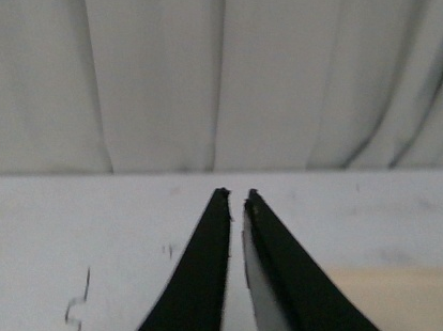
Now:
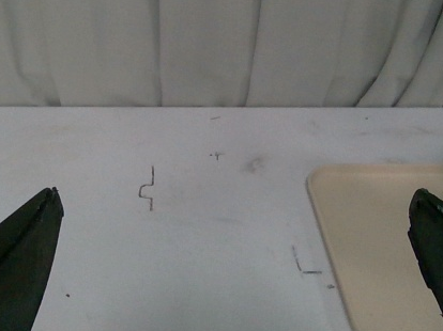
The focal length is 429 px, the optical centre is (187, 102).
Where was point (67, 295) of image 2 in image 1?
out of view
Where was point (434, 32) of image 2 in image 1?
[440, 90]
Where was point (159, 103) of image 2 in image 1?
[110, 169]
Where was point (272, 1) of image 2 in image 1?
[235, 60]
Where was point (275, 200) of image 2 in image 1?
[238, 324]
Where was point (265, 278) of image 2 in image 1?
out of view
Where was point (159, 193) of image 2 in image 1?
[92, 315]
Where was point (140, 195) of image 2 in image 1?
[67, 319]
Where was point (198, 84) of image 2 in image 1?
[153, 152]
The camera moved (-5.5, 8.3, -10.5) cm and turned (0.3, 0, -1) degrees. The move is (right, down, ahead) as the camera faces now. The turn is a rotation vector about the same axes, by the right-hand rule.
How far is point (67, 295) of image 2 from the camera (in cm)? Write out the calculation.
Same point in image 1: out of view, so can't triangulate
Depth ~ 35.8 cm
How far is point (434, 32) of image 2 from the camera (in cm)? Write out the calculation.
Same point in image 1: (440, 90)
Lens distortion: small
Without the rotation = (440, 90) rotated by (-0.3, 0, 1) degrees = (440, 97)
Disparity in y = 97 - 32 = 65 px
Pixels from centre = 97 - 102 = -5 px
Depth = (focal length * move down - pixels from centre * move ahead) / disparity = (429 * 8.3 - (-5) * (-10.5)) / 65 = (3560.7 - 52.5) / 65 = 3508.2 / 65 = 54.0 cm
